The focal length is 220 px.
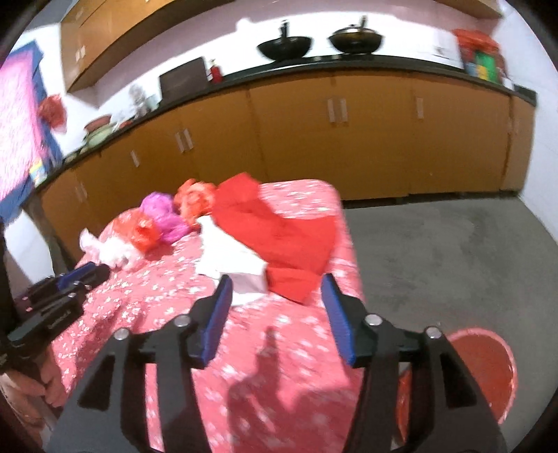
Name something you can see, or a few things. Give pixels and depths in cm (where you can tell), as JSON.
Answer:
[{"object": "red paper", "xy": [289, 230], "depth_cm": 24.8}, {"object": "grey floor", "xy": [453, 244], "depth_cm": 75.2}, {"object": "red bucket", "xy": [488, 369]}]

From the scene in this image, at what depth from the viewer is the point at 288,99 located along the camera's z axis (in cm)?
81.0

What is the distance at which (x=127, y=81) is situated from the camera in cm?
118.5

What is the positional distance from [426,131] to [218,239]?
1076 mm

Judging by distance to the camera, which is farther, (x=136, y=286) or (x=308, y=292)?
(x=136, y=286)

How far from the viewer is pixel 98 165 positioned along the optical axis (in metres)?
1.045

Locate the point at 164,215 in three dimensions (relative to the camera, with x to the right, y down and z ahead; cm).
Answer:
(-17.8, -1.9, 30.3)

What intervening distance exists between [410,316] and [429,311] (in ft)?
0.274

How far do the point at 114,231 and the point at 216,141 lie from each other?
80.4 cm

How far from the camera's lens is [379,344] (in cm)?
6.1

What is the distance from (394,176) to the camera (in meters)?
0.958

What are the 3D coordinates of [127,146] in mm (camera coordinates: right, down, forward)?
(-921, -496, 1006)

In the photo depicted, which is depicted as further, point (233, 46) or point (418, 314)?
point (233, 46)

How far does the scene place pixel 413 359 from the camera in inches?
2.40

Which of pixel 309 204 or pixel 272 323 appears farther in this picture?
pixel 309 204

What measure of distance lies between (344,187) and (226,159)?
2.011 ft

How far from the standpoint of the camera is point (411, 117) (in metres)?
0.755

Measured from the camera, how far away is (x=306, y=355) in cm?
14.9
